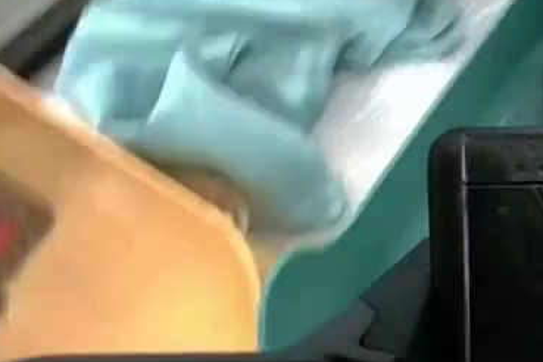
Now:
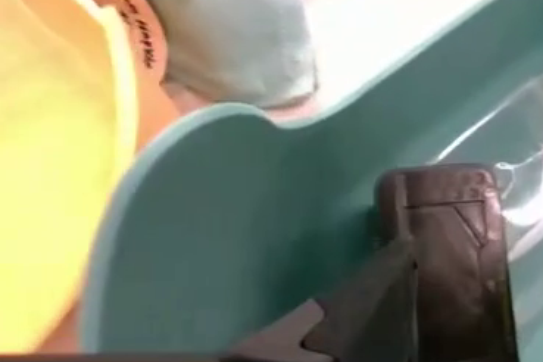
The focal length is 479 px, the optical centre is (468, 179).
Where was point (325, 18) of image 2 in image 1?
[340, 152]
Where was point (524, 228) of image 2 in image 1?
hidden
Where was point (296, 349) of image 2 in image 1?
on the gripper
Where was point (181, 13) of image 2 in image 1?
[252, 188]
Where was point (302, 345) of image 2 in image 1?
on the gripper
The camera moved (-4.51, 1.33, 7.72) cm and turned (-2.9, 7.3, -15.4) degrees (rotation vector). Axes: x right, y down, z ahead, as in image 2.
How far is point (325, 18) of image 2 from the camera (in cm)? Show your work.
Same point in image 1: (340, 152)
Lens distortion: small
Without the rotation = (340, 152) rotated by (2.9, -7.3, 15.4) degrees = (288, 83)
Disparity in y = 83 − 18 = 65 px
Pixels from centre = 83 − 179 = -96 px
Depth = (focal length × move down − pixels from centre × move ahead) / disparity = (479 × 1.33 − (-96) × 7.72) / 65 = (637.07 − (-741.12)) / 65 = 1378.19 / 65 = 21.2 cm
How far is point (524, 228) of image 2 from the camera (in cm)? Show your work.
Same point in image 1: hidden, so can't triangulate
Depth ≈ 20.4 cm
